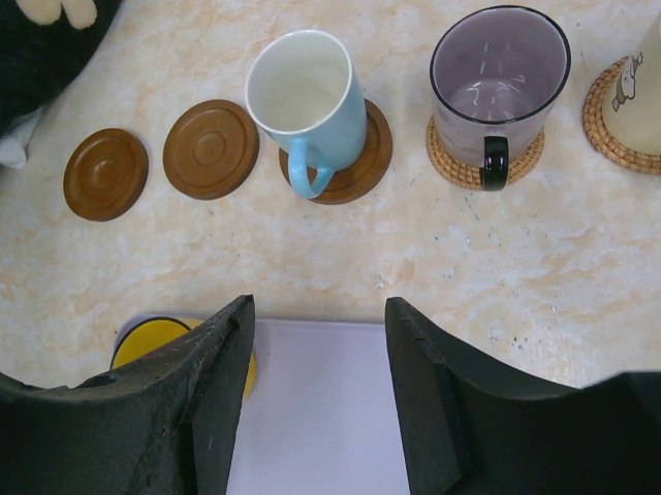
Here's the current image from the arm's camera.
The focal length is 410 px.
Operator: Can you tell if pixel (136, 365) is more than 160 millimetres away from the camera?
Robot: Nope.
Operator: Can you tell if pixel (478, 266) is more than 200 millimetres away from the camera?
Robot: Yep.
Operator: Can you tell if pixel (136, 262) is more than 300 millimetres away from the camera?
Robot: Yep.
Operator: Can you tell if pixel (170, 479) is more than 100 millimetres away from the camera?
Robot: Nope.
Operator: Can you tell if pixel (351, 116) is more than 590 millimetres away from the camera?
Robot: Nope.
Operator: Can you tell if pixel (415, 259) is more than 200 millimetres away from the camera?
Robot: Yep.
